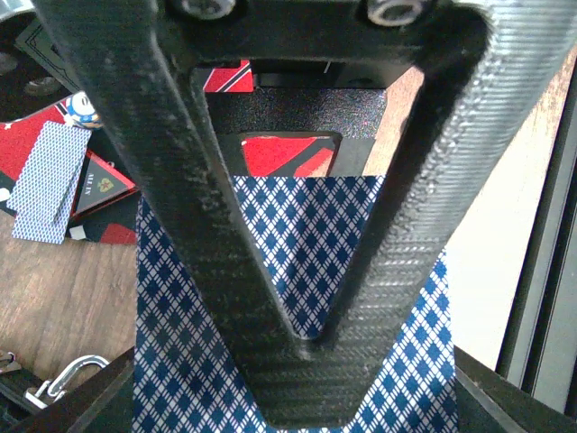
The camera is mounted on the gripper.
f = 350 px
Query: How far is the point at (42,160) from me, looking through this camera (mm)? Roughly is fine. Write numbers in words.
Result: Three hundred seven millimetres.
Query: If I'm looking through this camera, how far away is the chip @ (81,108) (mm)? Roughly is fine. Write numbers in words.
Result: Two hundred ninety-eight millimetres.
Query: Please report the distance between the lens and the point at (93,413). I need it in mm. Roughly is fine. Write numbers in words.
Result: Fifty-six millimetres.
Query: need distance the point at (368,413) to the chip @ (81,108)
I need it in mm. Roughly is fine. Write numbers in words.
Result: Three hundred thirty millimetres.
